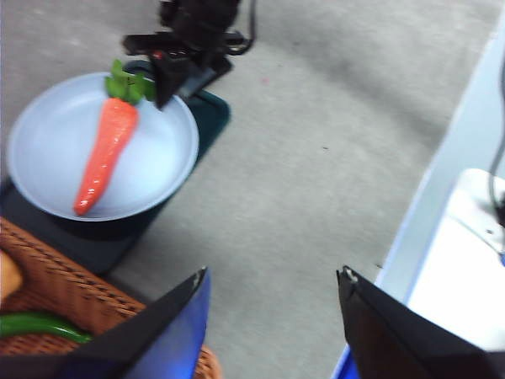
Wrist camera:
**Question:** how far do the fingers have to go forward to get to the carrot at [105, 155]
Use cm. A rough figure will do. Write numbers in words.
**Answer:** thirty centimetres

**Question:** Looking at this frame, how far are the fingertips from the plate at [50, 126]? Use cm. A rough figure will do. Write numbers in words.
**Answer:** forty-four centimetres

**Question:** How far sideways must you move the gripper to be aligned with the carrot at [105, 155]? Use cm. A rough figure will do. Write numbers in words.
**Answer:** left: nineteen centimetres

